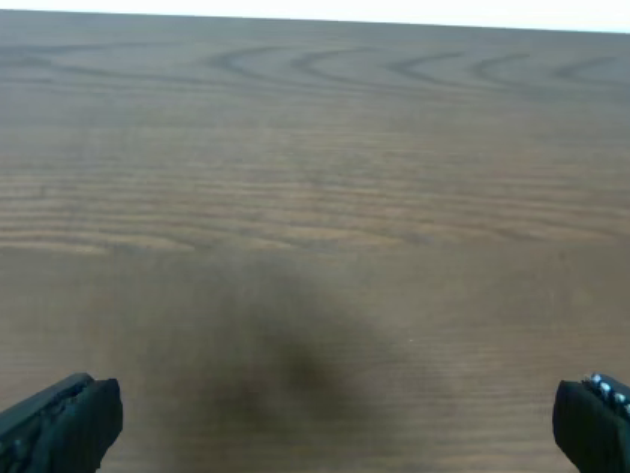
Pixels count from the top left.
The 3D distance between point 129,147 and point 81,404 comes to 39 cm.
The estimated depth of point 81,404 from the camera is 8 cm.
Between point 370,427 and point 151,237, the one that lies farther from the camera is point 151,237.
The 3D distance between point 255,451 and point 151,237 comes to 18 cm.
